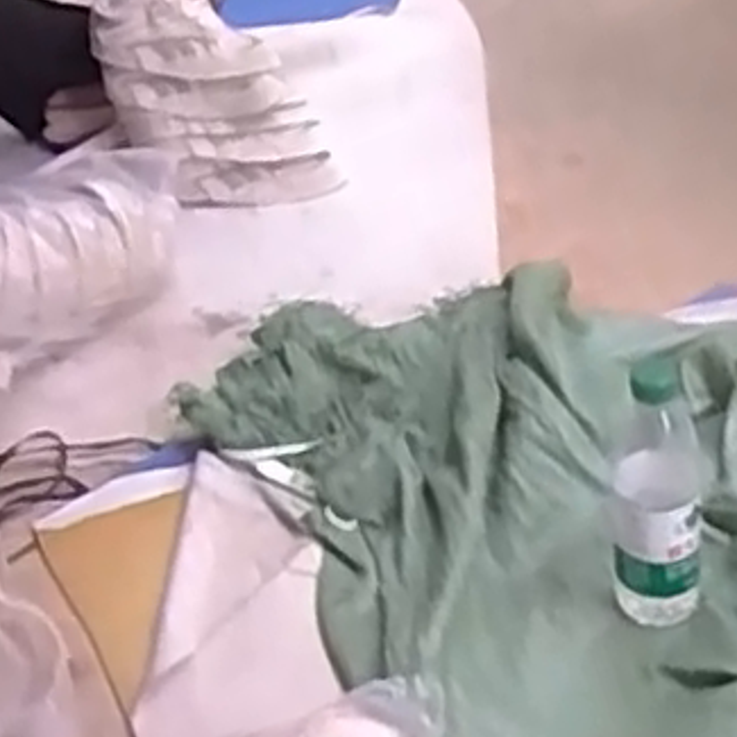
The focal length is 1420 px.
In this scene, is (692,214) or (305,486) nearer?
(305,486)

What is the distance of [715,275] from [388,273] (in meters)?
0.326

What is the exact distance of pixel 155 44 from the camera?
1.594 meters

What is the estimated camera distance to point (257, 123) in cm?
163.2

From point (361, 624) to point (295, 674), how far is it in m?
0.064

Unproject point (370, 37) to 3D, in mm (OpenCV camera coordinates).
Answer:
(3, -456, 1937)

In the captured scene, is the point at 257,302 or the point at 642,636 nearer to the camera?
the point at 642,636

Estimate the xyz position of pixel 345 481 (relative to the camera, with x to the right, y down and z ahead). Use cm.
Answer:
(-2.0, 9.5, 121.9)

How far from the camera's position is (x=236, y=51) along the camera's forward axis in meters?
1.662

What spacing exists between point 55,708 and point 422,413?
42.8cm

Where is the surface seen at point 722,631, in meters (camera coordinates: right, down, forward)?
(0.254, 0.189, 1.070)

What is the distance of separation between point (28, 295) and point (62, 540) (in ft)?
0.865

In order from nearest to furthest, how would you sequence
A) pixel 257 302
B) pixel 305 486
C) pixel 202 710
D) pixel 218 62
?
pixel 202 710, pixel 305 486, pixel 257 302, pixel 218 62

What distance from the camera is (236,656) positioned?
3.723ft

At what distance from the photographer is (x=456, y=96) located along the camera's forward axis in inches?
63.44

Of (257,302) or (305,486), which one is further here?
(257,302)

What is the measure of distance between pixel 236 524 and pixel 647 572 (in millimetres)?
351

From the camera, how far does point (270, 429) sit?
1.275 meters

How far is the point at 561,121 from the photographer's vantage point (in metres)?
1.642

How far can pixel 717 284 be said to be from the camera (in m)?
1.413

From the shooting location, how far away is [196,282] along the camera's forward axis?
1497mm

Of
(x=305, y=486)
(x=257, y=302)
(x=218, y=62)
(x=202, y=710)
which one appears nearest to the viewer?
(x=202, y=710)

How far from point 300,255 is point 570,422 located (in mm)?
427
